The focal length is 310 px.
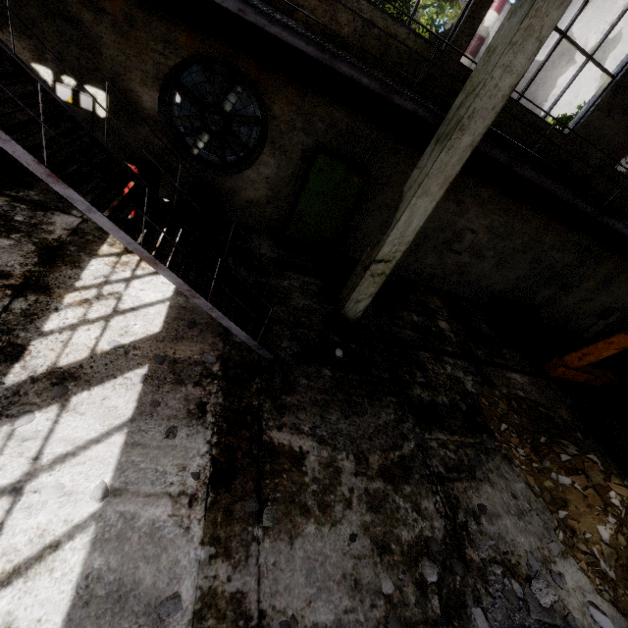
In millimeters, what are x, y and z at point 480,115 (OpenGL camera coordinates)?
(2398, 2865, -4527)

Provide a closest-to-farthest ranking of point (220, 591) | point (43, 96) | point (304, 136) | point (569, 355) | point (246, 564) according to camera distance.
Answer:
point (220, 591)
point (246, 564)
point (43, 96)
point (304, 136)
point (569, 355)

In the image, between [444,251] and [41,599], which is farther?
[444,251]

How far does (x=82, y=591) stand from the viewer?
8.25 feet

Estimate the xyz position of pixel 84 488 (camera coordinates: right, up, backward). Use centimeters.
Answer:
(-218, -166, -299)

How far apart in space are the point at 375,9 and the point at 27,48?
6.32m

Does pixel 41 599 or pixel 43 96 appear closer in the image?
pixel 41 599

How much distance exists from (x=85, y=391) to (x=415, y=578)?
4.37m

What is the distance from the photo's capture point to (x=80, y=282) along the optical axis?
4742mm

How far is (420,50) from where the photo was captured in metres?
6.34

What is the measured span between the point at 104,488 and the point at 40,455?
2.26ft

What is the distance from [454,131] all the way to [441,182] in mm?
718

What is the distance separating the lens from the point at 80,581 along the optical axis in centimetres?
255

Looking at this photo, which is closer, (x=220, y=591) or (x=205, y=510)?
(x=220, y=591)

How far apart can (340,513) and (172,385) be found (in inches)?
104

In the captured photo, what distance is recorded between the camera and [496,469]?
5434 millimetres

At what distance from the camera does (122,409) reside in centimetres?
365

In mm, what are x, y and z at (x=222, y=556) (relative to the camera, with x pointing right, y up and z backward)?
(-887, -2348, -3035)

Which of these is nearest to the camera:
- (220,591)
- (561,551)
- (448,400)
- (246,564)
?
(220,591)

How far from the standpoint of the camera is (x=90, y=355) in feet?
13.0

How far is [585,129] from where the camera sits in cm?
780

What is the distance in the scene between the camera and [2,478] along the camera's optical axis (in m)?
2.81

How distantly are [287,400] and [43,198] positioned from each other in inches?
229
